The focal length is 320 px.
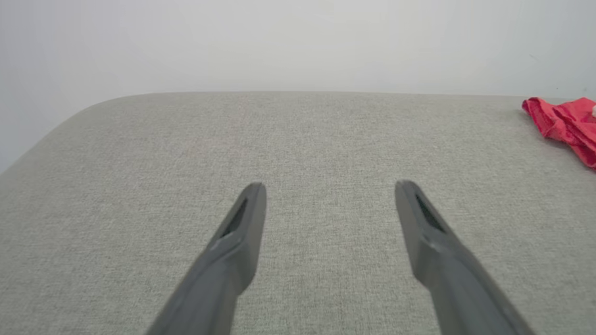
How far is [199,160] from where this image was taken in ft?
1.099

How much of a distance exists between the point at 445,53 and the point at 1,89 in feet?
2.814

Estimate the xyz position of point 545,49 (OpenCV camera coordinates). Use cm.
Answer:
(48.4, -23.0, 56.8)

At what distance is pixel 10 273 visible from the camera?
0.826ft

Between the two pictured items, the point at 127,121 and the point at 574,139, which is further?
the point at 127,121

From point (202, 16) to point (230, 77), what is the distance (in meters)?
0.119

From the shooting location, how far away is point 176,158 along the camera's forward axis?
34.3 cm

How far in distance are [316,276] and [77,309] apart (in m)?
0.154

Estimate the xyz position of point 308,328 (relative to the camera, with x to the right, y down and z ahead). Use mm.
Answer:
(7, 97, 203)

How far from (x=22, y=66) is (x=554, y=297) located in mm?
848

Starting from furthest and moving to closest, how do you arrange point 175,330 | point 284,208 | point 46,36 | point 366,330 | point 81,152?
point 46,36 → point 81,152 → point 284,208 → point 366,330 → point 175,330

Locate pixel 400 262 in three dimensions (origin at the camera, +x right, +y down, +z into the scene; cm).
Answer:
(7.1, 6.7, 22.7)

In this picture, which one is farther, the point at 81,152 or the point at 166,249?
the point at 81,152

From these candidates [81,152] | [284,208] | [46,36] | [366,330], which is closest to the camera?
[366,330]

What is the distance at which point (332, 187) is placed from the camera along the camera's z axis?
289 mm

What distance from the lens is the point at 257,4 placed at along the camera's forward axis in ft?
1.767

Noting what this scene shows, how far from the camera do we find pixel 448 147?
32.8 centimetres

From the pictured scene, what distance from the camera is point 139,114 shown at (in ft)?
1.441

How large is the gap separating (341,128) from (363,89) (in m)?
0.248

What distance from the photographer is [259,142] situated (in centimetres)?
35.3

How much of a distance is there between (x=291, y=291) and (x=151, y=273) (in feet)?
0.324

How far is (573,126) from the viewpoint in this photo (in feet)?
1.010

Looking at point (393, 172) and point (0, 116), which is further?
point (0, 116)
